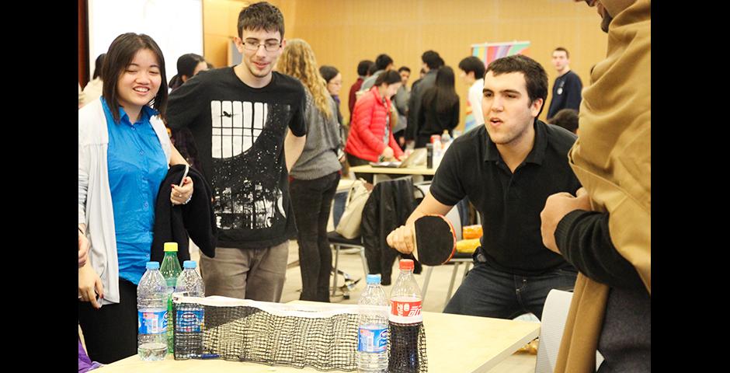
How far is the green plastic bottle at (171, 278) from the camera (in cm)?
253.5
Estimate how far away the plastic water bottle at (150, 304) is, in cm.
227.3
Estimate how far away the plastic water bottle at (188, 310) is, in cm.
224.2
